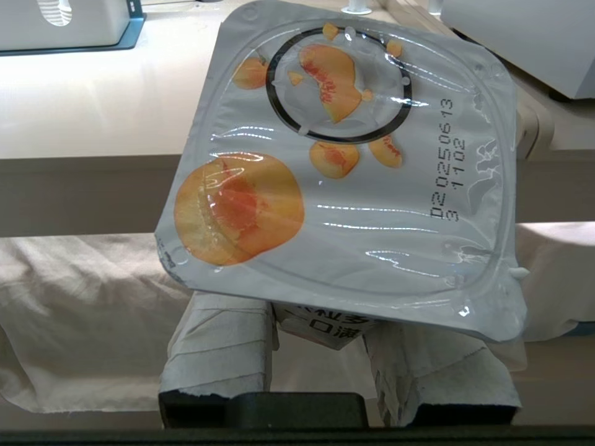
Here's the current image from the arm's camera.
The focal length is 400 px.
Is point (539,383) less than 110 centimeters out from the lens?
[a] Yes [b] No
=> a
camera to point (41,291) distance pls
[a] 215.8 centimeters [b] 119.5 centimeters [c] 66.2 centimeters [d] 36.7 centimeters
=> c
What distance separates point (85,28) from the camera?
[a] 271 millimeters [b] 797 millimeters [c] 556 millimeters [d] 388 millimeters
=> c
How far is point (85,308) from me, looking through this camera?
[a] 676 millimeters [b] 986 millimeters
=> a
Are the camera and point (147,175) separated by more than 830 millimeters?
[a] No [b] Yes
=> a
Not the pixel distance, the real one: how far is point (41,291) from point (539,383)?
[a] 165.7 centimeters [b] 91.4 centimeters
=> b
